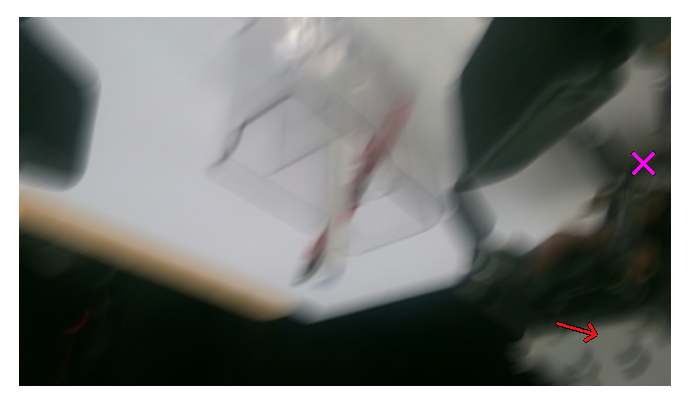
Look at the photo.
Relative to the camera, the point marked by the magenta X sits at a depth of 40 cm.
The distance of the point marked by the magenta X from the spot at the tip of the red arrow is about 25 cm.
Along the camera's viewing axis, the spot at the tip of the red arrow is 22 cm out.
